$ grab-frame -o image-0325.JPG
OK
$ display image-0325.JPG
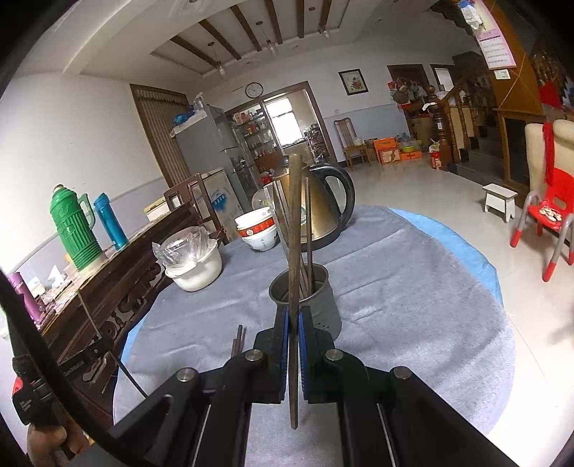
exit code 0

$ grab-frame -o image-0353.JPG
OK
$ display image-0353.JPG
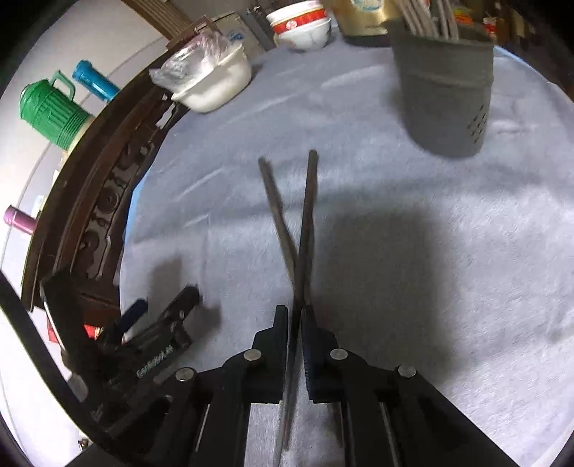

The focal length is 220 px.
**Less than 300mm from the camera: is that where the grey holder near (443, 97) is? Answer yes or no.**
Yes.

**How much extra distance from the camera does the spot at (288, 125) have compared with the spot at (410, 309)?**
109mm.

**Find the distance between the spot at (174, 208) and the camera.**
272mm.

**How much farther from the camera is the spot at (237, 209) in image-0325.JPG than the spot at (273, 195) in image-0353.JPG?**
2449mm.

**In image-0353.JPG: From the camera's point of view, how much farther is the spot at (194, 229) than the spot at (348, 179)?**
67mm.

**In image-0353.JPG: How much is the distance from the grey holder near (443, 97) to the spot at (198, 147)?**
355mm.

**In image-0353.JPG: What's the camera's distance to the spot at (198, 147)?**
312mm.

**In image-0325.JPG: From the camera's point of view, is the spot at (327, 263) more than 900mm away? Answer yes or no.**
No.

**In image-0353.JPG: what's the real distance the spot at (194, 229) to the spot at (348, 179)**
170mm.

